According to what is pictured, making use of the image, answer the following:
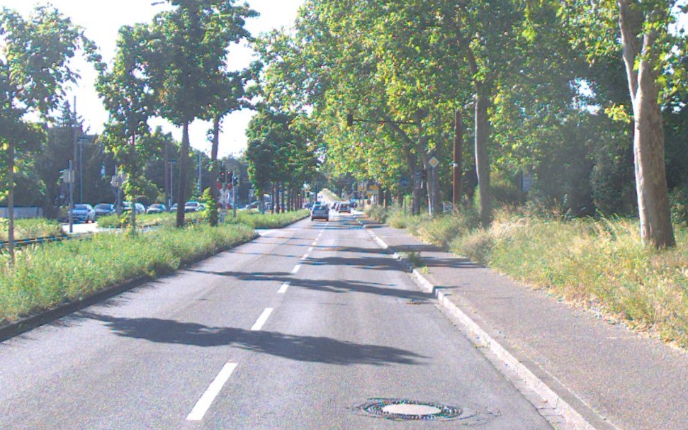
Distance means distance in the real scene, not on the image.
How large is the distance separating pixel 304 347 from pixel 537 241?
34.4 feet

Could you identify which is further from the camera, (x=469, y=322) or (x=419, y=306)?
(x=419, y=306)

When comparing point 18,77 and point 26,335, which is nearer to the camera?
point 26,335

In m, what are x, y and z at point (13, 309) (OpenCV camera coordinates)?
(-4.04, 1.11, 14.10)

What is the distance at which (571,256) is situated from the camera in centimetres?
1748

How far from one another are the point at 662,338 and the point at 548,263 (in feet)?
17.1

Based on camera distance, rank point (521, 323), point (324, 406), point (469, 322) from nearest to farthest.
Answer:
1. point (324, 406)
2. point (521, 323)
3. point (469, 322)

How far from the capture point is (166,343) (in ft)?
41.5

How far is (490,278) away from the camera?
2273 centimetres

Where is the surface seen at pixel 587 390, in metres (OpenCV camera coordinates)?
(1.97, 1.35, 9.21)

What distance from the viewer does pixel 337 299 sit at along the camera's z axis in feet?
61.7

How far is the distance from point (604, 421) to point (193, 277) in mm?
16688

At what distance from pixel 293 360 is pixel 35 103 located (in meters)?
8.10

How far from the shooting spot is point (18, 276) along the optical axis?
15312mm

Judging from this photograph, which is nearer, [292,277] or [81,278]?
[81,278]

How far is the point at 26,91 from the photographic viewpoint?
17.8 metres

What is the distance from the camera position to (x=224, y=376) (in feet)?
33.6

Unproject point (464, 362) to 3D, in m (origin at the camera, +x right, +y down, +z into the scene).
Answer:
(1.21, 1.42, 11.53)

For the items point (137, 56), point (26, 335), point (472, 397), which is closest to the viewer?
point (472, 397)

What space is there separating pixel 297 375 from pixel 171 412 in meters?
2.07

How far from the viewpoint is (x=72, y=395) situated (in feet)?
29.9

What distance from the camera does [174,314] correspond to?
15.8m

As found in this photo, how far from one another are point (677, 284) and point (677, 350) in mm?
1827
